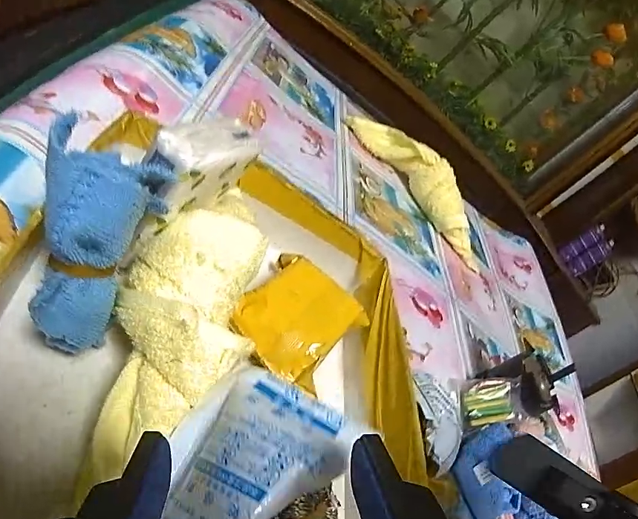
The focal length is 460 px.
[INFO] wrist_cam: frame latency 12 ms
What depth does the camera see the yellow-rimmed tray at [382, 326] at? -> About 26.0 centimetres.
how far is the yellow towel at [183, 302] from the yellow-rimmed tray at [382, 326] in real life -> About 13.5 centimetres.
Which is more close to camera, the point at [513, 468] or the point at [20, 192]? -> The point at [513, 468].
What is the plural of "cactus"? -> Cacti or cactuses
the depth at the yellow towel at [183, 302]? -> About 15.7 centimetres.
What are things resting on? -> A table with a colorful patterned cover
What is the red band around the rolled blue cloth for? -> The band is brownish-yellow, not red; it seems to hold the roll together.
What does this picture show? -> A gripper's dark jaws are over a box with yellow edges holding rolled cloths and packets, on a table with a colorful printed cover.
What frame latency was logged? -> 12 ms
